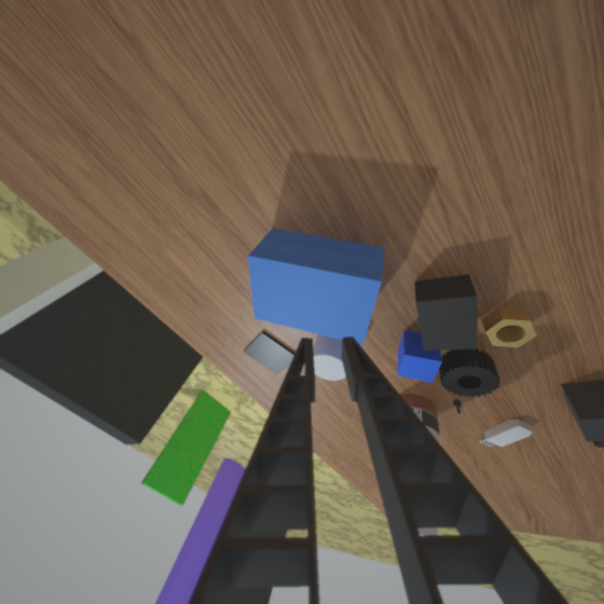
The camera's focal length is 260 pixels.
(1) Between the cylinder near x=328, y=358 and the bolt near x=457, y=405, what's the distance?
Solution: 14.0 cm.
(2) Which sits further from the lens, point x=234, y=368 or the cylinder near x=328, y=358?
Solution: Point x=234, y=368.
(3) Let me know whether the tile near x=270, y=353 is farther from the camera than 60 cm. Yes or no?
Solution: No.
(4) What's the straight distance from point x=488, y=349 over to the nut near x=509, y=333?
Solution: 2.6 cm.
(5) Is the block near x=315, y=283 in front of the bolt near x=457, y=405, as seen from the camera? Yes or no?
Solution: Yes.
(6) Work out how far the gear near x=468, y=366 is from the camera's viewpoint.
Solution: 20.2 cm.
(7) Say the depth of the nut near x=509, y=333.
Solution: 19.0 cm.
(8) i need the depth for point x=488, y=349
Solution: 21.1 cm.
